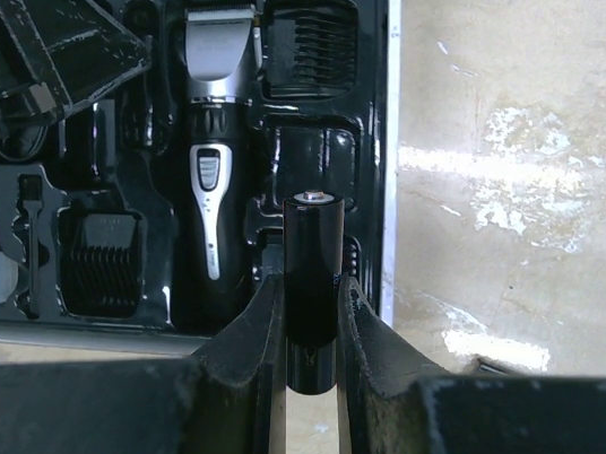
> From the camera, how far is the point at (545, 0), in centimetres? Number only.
25.7
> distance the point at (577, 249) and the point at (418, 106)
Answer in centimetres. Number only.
12.9
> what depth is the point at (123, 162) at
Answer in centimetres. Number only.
25.3
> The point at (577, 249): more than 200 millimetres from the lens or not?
yes
